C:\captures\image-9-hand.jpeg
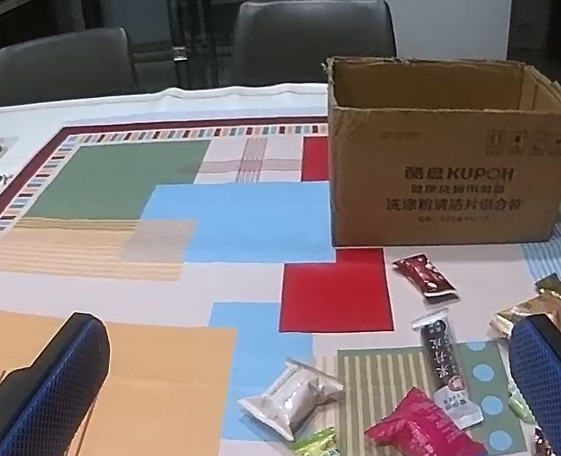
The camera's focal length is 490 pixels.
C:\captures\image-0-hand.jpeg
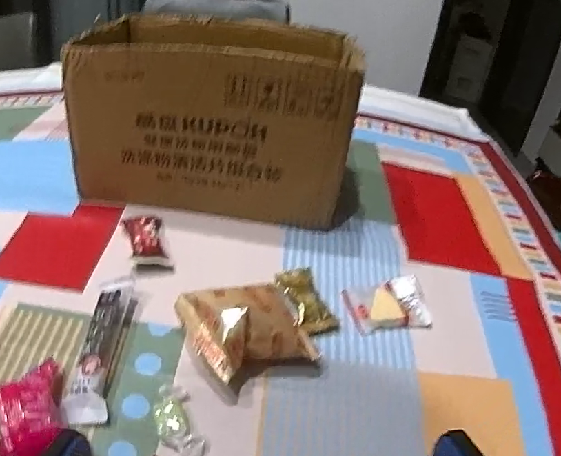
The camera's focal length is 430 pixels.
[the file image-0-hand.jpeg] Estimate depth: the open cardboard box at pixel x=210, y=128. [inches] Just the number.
12.4

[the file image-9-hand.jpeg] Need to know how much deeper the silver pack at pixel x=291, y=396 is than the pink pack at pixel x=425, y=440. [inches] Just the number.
1.6

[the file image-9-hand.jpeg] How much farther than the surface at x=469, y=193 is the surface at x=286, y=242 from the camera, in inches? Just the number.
2.8

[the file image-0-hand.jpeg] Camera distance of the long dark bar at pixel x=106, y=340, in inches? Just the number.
9.4

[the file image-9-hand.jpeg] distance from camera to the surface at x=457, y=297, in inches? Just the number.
16.3

